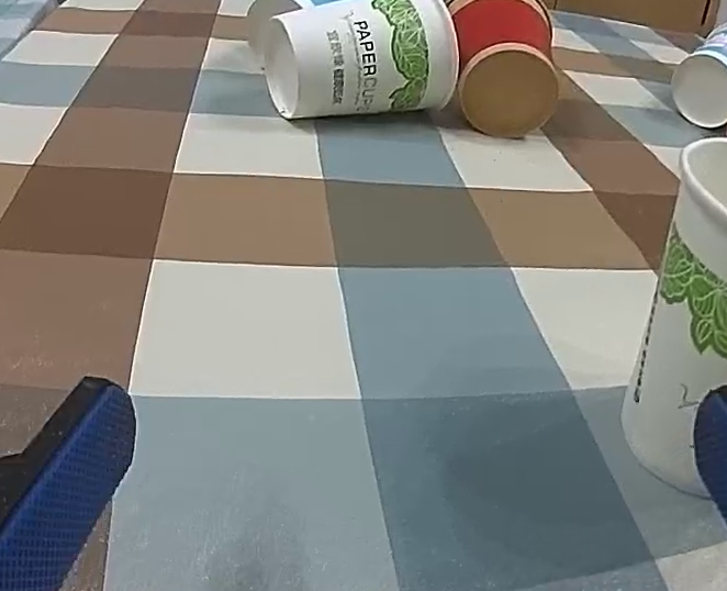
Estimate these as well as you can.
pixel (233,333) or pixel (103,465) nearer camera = pixel (103,465)
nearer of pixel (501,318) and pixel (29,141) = pixel (501,318)
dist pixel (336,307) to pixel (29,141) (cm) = 20
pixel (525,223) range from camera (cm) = 33
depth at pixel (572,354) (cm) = 25
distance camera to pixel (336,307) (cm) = 26
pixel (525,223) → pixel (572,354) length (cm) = 10
